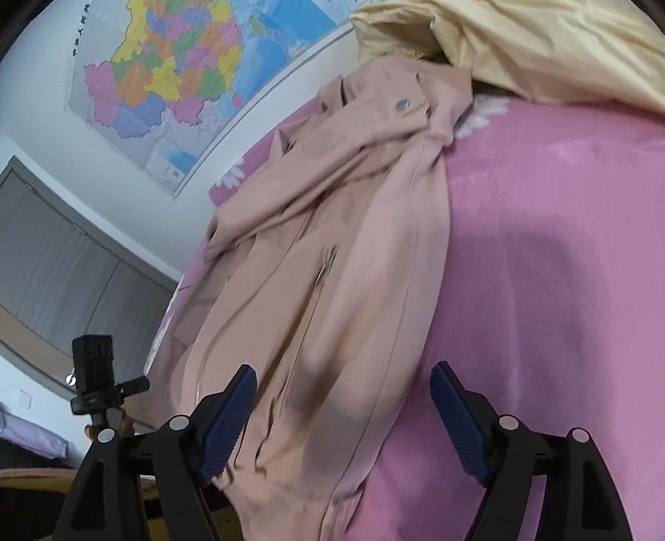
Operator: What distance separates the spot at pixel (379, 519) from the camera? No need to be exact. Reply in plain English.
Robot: From where the picture was taken, the spot at pixel (379, 519) is about 8 centimeters away.
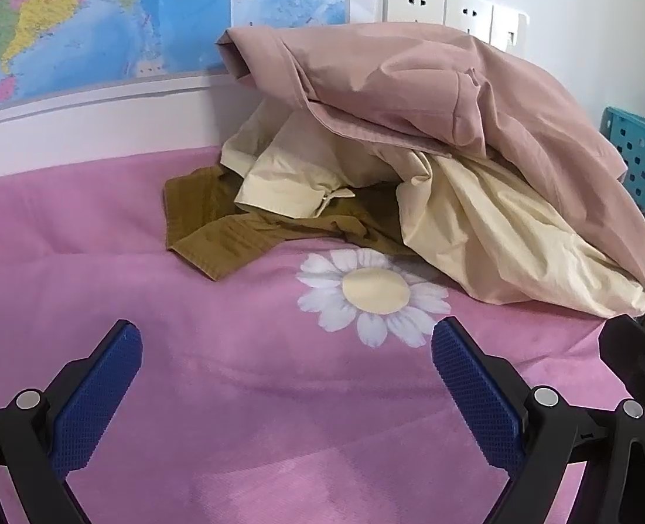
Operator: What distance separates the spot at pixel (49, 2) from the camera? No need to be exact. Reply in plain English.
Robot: From where the picture was taken, the spot at pixel (49, 2) is about 21 centimeters away.
